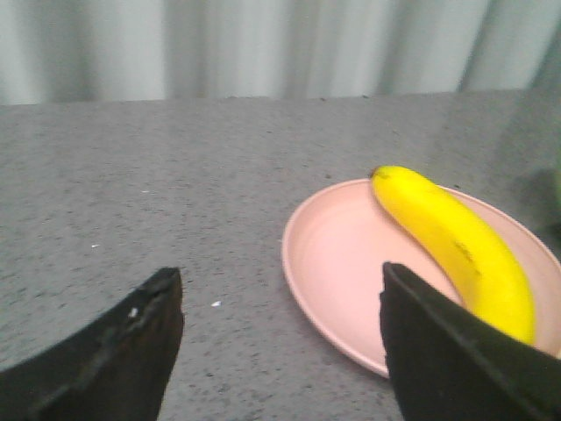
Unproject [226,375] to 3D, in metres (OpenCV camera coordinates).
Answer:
(-0.032, 0.108, 0.257)

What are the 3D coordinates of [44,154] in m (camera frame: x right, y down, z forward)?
(-0.237, -0.038, 0.437)

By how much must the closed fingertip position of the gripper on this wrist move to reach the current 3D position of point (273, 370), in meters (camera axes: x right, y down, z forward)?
(-0.004, 0.074, 0.145)

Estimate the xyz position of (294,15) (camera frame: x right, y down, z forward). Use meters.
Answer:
(0.016, -0.222, 0.543)

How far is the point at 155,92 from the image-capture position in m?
0.568

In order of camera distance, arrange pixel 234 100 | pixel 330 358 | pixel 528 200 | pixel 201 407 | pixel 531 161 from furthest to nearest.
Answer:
pixel 234 100 → pixel 531 161 → pixel 528 200 → pixel 330 358 → pixel 201 407

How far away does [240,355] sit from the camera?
26.8 centimetres

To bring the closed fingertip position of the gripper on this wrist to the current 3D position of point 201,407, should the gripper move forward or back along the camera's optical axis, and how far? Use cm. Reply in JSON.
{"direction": "forward", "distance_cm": 12.4}

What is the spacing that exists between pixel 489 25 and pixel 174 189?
48.2 centimetres

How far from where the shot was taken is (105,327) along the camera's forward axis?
7.9 centimetres

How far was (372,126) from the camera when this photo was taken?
0.549 metres

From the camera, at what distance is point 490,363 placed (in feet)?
0.219

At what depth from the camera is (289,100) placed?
0.600 m

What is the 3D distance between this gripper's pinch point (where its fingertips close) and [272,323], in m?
0.181

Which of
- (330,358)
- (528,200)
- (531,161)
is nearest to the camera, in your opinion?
(330,358)

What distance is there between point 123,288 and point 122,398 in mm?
247

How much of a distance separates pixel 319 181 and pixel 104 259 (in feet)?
0.698

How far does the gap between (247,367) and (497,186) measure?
33.2 cm

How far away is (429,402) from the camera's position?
86 mm

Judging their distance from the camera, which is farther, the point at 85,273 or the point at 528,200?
the point at 528,200

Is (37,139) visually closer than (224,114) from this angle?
Yes

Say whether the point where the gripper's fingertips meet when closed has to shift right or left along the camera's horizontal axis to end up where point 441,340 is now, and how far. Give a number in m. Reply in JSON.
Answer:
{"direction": "right", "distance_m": 0.030}

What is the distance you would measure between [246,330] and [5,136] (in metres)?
0.352

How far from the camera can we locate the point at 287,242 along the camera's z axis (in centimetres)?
31.4

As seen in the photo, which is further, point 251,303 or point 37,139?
point 37,139

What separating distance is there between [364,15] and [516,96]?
292 mm

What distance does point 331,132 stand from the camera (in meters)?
0.528
